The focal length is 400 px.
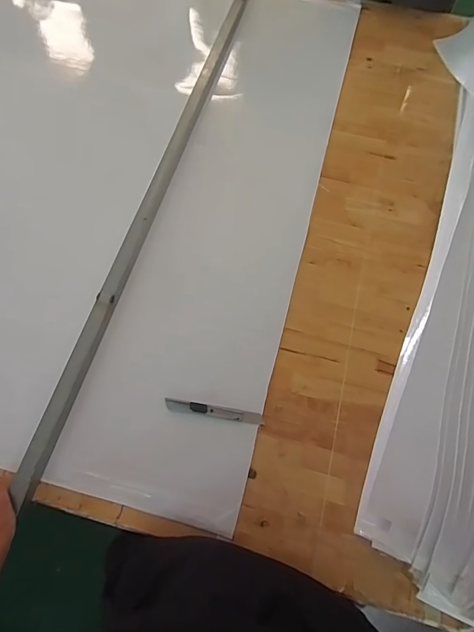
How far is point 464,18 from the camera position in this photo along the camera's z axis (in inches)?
44.37

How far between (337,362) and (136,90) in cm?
118.3

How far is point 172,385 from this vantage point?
0.689 meters

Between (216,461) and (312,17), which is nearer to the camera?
(216,461)

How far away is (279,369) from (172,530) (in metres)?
0.314

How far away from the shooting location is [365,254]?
0.834m

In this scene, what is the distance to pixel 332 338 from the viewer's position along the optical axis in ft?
2.463

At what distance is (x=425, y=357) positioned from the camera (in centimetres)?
67.6

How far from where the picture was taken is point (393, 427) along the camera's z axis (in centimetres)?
65.6

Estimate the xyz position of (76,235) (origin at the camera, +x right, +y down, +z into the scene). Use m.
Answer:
(-0.523, -0.264, 1.289)

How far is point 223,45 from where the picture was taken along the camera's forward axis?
105.2 cm

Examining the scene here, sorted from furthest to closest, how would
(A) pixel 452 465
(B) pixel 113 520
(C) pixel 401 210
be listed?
1. (C) pixel 401 210
2. (B) pixel 113 520
3. (A) pixel 452 465

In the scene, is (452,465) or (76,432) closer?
(452,465)

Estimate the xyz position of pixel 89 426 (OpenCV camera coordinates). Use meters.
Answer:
(-0.249, 0.187, 0.668)

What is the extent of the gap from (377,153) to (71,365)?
0.825 meters

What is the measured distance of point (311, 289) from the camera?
2.577ft

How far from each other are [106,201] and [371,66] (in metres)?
0.890

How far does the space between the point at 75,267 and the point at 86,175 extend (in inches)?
12.01

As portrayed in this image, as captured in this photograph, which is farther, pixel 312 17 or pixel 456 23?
pixel 312 17

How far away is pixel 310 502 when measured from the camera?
2.109ft

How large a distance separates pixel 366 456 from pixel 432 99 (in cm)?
90.7

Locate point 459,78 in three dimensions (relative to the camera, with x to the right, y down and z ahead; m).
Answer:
(0.595, -0.633, 1.055)

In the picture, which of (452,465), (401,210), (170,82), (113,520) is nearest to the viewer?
(452,465)
